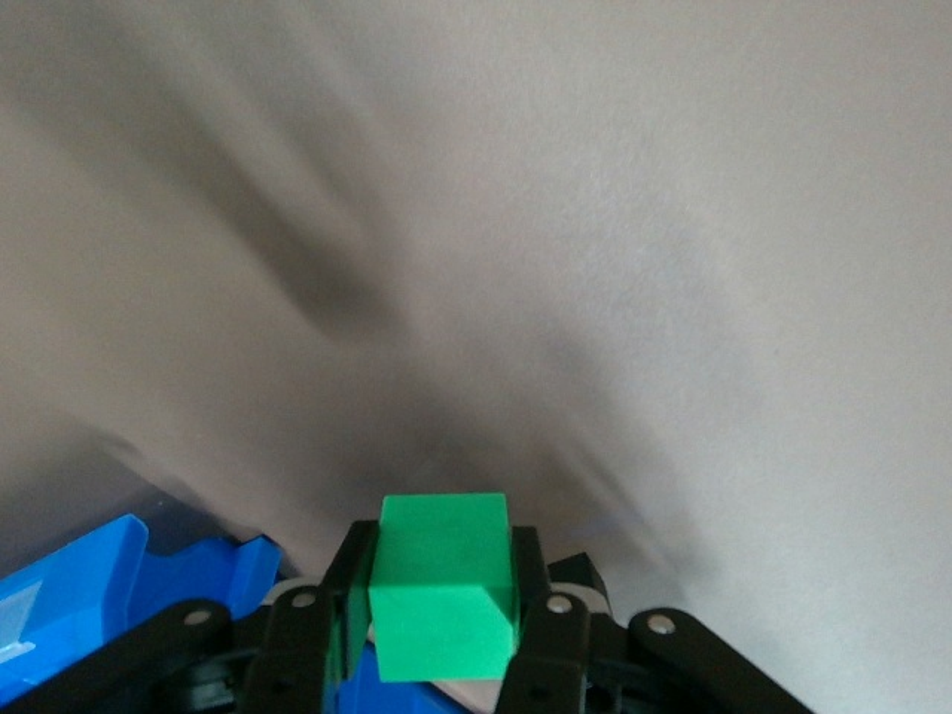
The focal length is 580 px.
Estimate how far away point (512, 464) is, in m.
0.28
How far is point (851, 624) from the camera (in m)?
0.38
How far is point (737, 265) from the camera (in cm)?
22.8
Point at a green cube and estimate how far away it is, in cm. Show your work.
Pixel: (441, 580)
Opposite edges: (440, 496), (445, 679)
Apparent size = √((445 - 440)² + (679 - 496)²) = 183 px
Real size ≈ 4.4 cm
Distance from the camera = focal length × real size / apparent size = 580 × 4.4 / 183 = 13.9 cm
